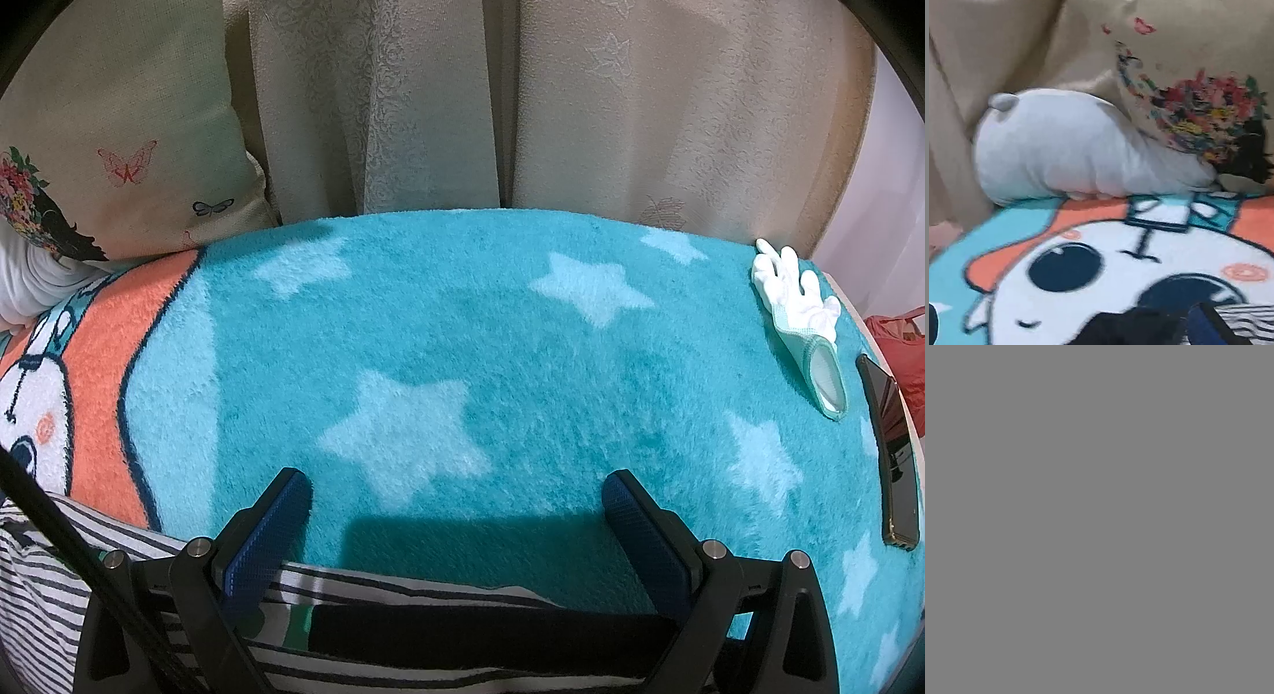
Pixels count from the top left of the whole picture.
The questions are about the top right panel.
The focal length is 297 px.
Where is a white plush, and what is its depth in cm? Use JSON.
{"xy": [1074, 154], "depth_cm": 42.7}
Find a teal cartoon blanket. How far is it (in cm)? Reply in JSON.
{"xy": [1165, 273], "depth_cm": 28.6}
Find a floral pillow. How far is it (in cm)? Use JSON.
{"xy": [1233, 86], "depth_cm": 24.1}
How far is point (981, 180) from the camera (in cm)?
59.9
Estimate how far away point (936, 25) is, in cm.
54.5
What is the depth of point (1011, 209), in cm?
58.3
